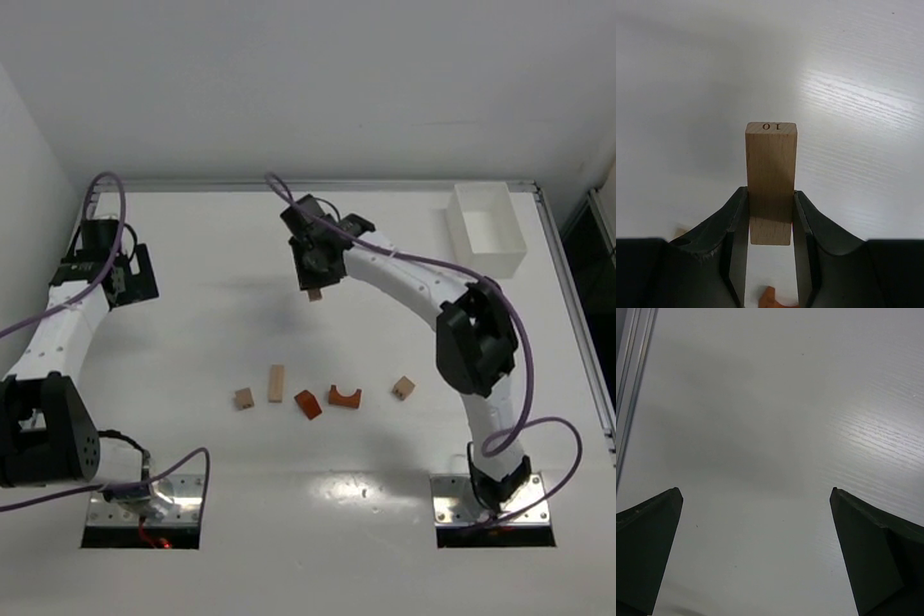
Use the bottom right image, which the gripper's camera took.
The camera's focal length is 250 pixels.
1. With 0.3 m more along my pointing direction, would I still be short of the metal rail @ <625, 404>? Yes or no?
no
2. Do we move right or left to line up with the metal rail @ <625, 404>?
left
